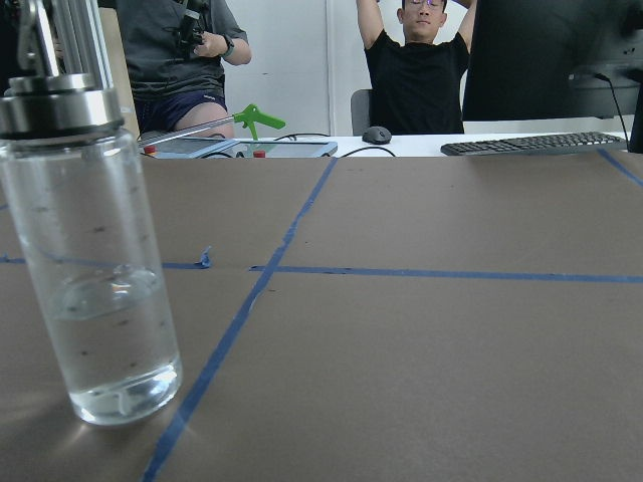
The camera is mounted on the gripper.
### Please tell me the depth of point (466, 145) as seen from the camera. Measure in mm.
The camera is 1160 millimetres from point (466, 145).

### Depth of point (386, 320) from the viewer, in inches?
The camera is 13 inches from point (386, 320).

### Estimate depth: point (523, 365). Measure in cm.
Approximately 27 centimetres.

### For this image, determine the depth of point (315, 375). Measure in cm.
Looks like 27 centimetres.

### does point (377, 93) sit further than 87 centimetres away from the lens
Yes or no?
yes

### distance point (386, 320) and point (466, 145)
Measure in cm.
Straight line: 94 centimetres.

